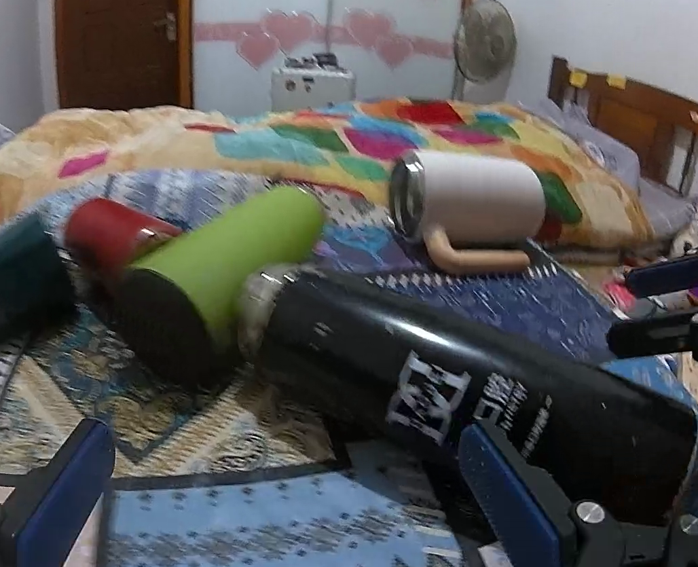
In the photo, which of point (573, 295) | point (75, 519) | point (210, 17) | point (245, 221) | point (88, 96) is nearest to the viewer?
point (75, 519)

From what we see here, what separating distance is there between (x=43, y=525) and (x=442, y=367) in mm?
128

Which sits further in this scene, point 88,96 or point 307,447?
point 88,96

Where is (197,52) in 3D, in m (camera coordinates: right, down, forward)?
(-0.694, -1.144, 1.720)

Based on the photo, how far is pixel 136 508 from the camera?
0.129 m

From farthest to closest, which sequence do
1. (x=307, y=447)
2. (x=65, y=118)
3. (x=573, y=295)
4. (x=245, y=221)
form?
1. (x=65, y=118)
2. (x=573, y=295)
3. (x=245, y=221)
4. (x=307, y=447)

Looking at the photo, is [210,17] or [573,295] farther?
[210,17]

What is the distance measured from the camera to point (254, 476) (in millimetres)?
154

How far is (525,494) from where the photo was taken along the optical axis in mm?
76

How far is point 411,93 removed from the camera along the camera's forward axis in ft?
6.912

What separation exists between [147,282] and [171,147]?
46.2 cm

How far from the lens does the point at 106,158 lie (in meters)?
0.522

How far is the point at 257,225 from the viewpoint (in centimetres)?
23.8

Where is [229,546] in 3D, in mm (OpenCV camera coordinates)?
(-40, 95, 124)

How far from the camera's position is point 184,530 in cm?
12.6

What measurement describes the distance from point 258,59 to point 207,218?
1.693m

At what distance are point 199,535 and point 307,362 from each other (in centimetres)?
8.0

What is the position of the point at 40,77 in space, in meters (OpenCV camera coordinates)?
(-1.839, -1.335, 1.823)

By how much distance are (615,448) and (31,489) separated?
0.167 metres

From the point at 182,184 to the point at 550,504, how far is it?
527mm

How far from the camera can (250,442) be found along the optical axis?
169 millimetres

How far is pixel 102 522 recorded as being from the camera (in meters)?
0.120

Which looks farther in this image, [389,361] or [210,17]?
[210,17]
